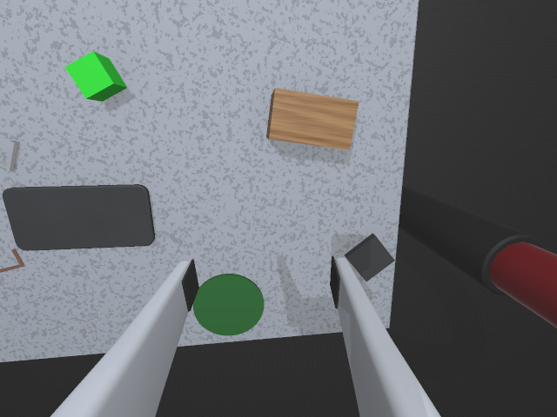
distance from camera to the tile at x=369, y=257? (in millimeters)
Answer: 367 millimeters
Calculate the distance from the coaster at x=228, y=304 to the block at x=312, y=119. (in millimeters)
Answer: 255 millimeters
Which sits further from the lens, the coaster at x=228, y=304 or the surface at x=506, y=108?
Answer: the surface at x=506, y=108
